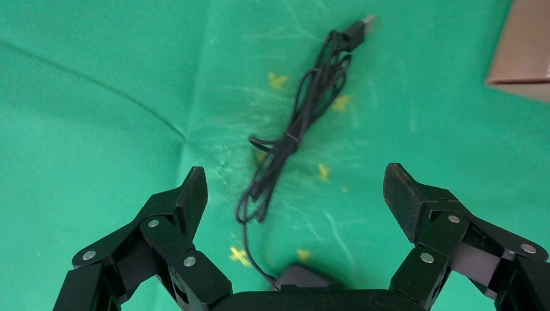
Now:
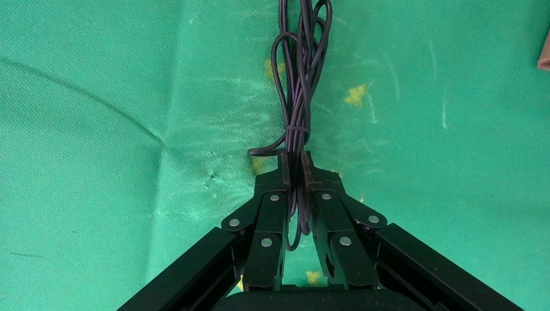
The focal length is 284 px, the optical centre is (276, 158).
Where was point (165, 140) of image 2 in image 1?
[186, 135]
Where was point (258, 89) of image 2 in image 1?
[262, 96]
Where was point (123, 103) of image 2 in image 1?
[155, 105]
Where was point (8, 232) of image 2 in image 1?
[56, 208]
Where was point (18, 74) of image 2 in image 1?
[74, 80]
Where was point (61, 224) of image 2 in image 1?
[99, 202]
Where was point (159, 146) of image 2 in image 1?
[181, 139]
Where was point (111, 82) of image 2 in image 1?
[146, 88]
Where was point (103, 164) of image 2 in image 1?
[135, 153]
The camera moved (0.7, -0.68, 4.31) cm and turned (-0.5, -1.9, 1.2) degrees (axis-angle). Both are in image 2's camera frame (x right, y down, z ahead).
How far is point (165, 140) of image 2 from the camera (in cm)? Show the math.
In image 1: (186, 135)
Lens distortion: small
With the camera's turn undone = (186, 135) rotated by (0.5, 1.9, -1.2) degrees = (196, 135)
Shift in x = 196 - 165 = 31 px
Pixels from centre = 196 - 276 = -80 px
Depth = (focal length × move right - pixels from centre × move ahead) / shift = (284 × 0.7 - (-80) × 4.31) / 31 = (198.8 - (-344.8)) / 31 = 543.6 / 31 = 17.5 cm
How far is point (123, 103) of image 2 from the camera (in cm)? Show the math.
In image 1: (155, 105)
Lens distortion: small
With the camera's turn undone = (155, 105) rotated by (0.5, 1.9, -1.2) degrees = (165, 106)
Shift in x = 165 - 123 = 42 px
Pixels from centre = 165 - 276 = -111 px
Depth = (focal length × move right - pixels from centre × move ahead) / shift = (284 × 0.7 - (-111) × 4.31) / 42 = (198.8 - (-478.41)) / 42 = 677.21 / 42 = 16.1 cm
